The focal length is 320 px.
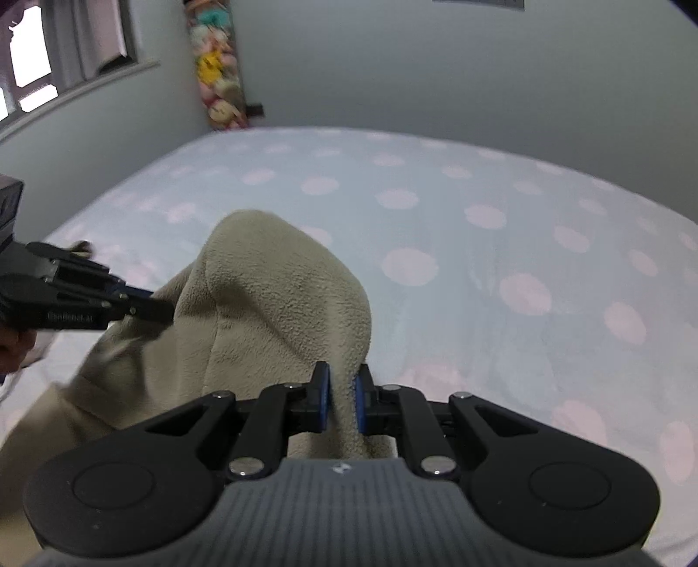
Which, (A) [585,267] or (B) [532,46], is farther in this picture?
(B) [532,46]

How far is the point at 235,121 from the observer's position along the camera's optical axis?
1711 millimetres

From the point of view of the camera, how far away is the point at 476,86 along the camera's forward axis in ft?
3.85

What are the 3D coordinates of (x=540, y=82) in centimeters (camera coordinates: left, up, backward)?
(-84.3, 92.9, -101.1)

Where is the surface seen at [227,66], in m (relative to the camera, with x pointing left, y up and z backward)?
(0.698, 1.326, -1.465)

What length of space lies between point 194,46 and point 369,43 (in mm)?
1026

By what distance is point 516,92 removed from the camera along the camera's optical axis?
3.617 ft

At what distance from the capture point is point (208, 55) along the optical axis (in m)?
1.36

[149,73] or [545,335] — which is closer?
[545,335]

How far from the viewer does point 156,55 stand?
1209 millimetres

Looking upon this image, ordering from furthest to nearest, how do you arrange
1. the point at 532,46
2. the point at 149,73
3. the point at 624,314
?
the point at 149,73
the point at 532,46
the point at 624,314

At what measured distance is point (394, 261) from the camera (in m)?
0.38

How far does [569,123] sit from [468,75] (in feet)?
1.66

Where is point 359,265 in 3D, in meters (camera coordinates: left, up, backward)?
(-0.014, 0.034, -0.379)

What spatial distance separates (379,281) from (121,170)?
5.839 ft

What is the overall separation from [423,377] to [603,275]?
0.962 feet

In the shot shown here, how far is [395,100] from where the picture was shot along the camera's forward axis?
1.40 metres

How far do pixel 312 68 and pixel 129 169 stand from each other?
3.764 feet

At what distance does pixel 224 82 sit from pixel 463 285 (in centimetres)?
190.2

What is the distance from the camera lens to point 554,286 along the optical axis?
32.6 cm

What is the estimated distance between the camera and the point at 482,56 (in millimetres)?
1063

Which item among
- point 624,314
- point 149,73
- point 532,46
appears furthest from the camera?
point 149,73

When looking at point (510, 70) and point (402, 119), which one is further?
point (402, 119)
